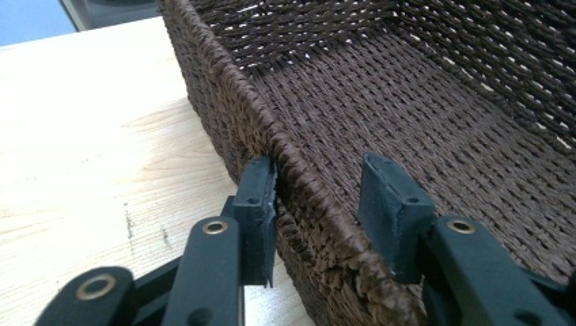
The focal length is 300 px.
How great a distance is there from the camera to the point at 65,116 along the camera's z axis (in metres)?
0.262

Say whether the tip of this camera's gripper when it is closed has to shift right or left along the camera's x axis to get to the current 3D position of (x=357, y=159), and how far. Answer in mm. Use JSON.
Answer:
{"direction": "right", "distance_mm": 44}

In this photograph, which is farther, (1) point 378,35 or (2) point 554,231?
(1) point 378,35

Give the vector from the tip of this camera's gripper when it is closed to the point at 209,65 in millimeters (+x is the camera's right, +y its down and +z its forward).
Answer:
(-49, -56, 33)

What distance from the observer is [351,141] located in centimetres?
23.7

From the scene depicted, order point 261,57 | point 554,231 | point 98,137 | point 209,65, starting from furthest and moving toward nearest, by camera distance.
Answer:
point 261,57 > point 98,137 > point 554,231 > point 209,65

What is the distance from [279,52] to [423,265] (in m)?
0.260

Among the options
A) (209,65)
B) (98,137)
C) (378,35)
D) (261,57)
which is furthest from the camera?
(378,35)

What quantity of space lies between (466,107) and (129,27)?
0.385 m

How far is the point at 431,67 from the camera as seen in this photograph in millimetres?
297

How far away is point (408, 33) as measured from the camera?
33.0cm

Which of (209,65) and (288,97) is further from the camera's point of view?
(288,97)

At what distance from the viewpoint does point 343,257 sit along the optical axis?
0.255ft

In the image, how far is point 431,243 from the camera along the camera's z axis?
6.9 centimetres

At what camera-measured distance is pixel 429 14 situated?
30.4 centimetres

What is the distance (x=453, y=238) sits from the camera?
6.4 cm

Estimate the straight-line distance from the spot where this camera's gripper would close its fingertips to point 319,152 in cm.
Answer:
11.8

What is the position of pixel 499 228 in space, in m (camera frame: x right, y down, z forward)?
(0.141, 0.044, 0.195)

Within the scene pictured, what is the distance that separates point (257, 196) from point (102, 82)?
0.962 feet

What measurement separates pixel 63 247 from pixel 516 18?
0.382 meters

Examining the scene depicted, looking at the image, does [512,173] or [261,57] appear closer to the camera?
[512,173]

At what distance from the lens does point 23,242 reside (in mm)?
190

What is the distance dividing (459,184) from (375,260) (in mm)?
180

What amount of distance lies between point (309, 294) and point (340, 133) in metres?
0.135

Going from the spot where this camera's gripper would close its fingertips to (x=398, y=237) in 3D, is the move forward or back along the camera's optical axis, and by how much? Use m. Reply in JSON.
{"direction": "back", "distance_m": 0.039}

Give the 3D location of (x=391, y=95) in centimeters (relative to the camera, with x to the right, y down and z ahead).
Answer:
(9.5, -6.2, 27.1)

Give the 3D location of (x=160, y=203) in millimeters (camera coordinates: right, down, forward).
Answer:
(-91, 29, 211)
